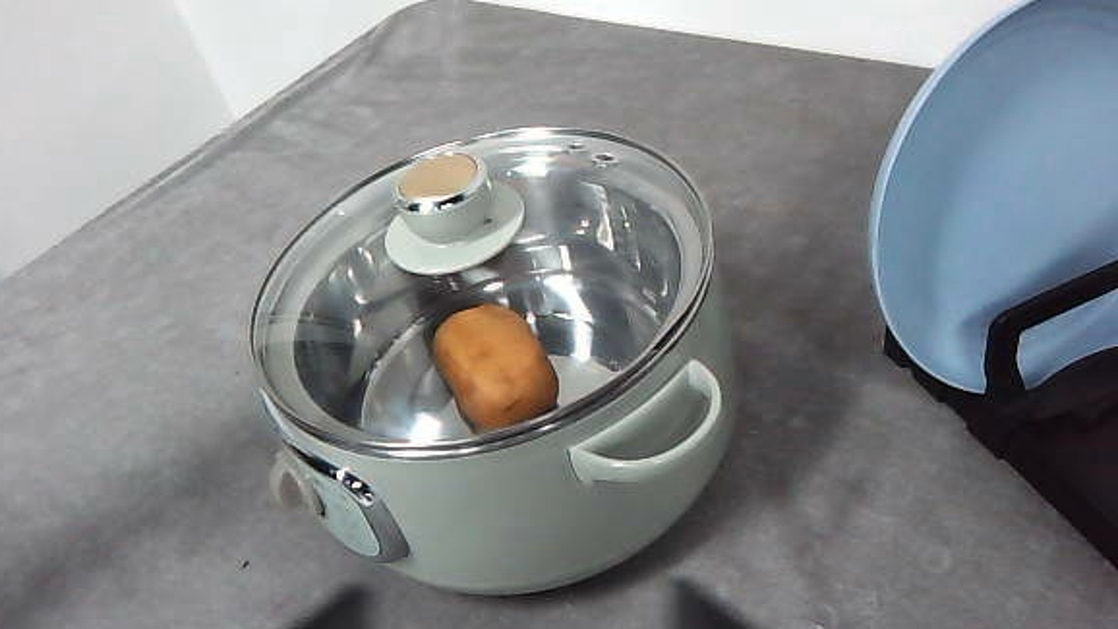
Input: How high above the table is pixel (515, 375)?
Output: around 93 mm
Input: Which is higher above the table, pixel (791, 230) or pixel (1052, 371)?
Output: pixel (1052, 371)
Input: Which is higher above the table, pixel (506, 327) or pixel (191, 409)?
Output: pixel (506, 327)
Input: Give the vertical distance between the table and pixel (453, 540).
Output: around 79 mm
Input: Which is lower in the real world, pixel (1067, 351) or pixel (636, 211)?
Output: pixel (1067, 351)
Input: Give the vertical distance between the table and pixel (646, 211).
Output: around 126 mm
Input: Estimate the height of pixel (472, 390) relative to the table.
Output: around 87 mm
